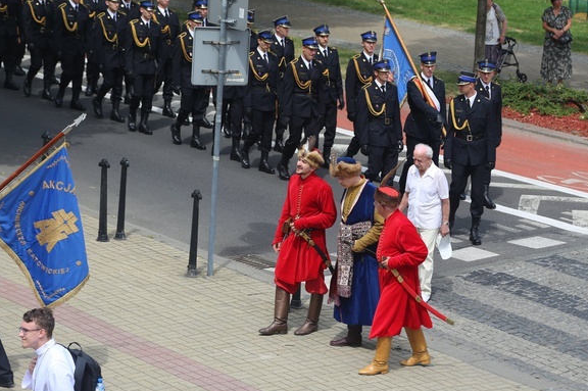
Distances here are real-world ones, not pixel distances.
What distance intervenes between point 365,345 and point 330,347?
0.39 metres

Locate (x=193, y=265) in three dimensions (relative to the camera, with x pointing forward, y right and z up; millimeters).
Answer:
(14784, -1173, -822)

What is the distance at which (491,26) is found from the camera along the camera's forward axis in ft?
85.7

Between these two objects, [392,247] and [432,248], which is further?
[432,248]

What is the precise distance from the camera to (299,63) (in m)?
18.7

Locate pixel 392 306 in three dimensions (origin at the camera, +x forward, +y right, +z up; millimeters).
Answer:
(11753, 916, -1035)

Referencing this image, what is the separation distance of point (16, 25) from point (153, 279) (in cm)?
1062

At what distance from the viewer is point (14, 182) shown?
11.4 meters

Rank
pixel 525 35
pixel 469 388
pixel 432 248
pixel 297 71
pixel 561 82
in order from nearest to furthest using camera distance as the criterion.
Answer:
1. pixel 469 388
2. pixel 432 248
3. pixel 297 71
4. pixel 561 82
5. pixel 525 35

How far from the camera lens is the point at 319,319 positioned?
13349 millimetres

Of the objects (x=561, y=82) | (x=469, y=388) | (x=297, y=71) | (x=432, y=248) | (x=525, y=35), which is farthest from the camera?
(x=525, y=35)

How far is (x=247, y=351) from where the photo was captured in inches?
486

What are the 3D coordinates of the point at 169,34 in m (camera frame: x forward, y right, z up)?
(21.20, -2.07, 2.69)

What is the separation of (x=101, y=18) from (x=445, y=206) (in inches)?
379

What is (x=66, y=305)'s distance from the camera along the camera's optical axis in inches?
532

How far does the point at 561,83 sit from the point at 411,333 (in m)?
14.9

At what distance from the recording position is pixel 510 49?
2662cm

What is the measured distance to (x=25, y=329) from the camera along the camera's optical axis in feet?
27.0

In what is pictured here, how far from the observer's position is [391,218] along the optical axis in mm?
11735

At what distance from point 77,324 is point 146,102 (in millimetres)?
8645

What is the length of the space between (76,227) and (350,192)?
106 inches
